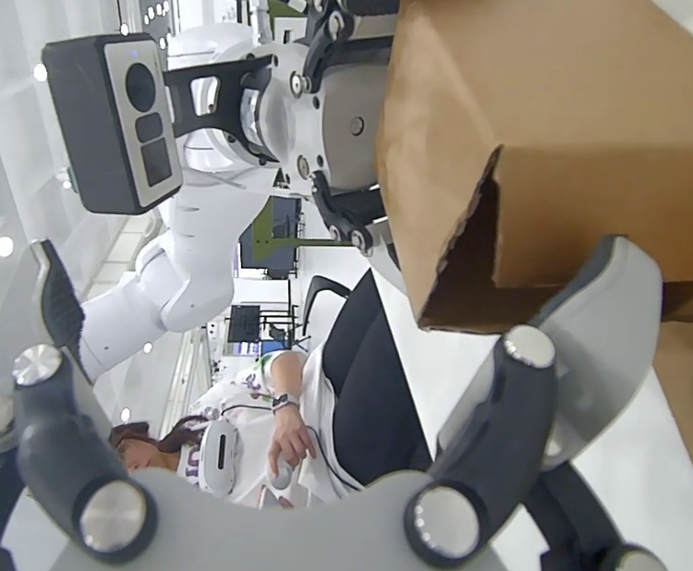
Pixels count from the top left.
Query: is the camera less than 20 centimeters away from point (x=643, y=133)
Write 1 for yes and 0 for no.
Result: 1
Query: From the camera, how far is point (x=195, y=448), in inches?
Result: 41.9 inches.
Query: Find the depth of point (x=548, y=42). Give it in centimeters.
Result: 10.8 centimeters.
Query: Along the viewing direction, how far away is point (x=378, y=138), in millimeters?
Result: 172 millimeters.
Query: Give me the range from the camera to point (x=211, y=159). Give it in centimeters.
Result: 31.2 centimeters.
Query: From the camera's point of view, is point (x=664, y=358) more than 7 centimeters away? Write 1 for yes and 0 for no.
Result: 1
